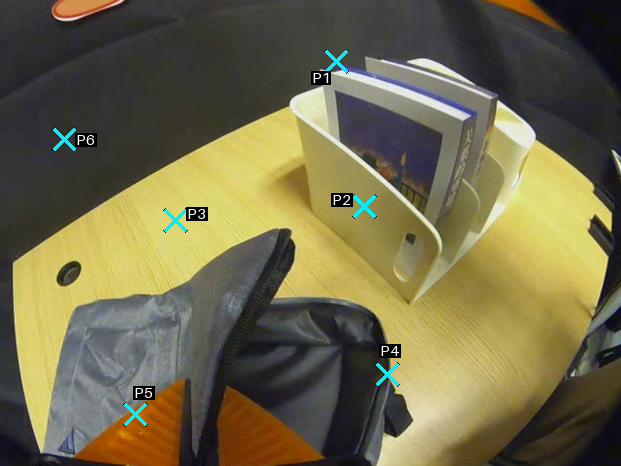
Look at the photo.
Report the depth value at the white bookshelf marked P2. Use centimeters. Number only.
35.8

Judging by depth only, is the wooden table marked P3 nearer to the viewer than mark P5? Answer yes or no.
No

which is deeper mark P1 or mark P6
mark P1

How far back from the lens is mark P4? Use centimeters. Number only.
25.9

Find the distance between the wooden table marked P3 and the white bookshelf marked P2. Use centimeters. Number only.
31.3

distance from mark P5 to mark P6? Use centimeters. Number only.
52.2

